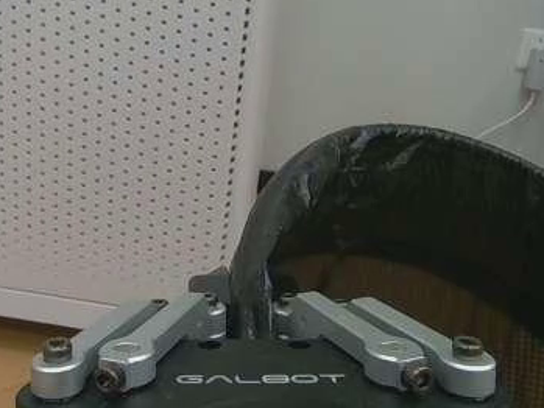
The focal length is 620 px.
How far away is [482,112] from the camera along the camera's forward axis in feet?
4.46

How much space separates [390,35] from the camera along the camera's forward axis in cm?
129.5

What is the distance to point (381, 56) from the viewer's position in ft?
4.31

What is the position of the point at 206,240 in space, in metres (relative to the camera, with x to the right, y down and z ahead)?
(-0.078, 0.043, 0.730)

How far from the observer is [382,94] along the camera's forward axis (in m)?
1.35

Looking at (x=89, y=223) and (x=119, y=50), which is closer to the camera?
(x=119, y=50)

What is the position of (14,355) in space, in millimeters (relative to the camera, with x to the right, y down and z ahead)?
(-346, 205, 816)

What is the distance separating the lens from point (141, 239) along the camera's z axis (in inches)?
28.84

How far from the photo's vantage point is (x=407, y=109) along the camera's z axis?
1.35m

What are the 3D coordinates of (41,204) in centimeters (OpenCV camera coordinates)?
(-27.9, 0.2, 72.2)

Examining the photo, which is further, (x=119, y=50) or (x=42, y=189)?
(x=42, y=189)

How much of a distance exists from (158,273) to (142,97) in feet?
0.72

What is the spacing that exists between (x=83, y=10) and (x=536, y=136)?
107.6 centimetres

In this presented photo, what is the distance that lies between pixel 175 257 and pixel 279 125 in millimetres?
683

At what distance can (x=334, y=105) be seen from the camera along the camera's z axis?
1.36 meters

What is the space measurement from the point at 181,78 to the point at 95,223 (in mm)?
209

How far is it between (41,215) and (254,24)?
345mm

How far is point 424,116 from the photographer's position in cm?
132.7

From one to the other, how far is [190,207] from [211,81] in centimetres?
15.2

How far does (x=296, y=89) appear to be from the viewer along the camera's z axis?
52.86 inches
